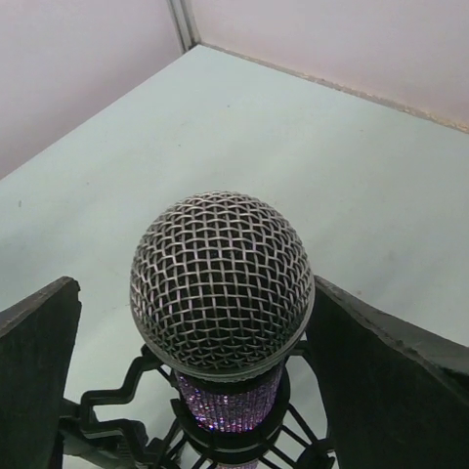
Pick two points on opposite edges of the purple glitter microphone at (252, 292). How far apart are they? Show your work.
Real span ≈ 4.6 cm
Edge pixels: (155, 353), (307, 258)
Span in pixels = √((307 − 155)² + (353 − 258)²) = 179 px
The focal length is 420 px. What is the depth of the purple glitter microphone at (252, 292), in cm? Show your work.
Depth = focal length × real span / span in pixels = 420 × 4.6 / 179 = 10.8 cm
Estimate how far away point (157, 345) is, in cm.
10.9
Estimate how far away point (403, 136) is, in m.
0.500
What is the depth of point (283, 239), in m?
0.107
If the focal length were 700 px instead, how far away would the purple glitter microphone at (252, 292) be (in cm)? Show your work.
Depth = focal length × real span / span in pixels = 700 × 4.6 / 179 = 18.0 cm
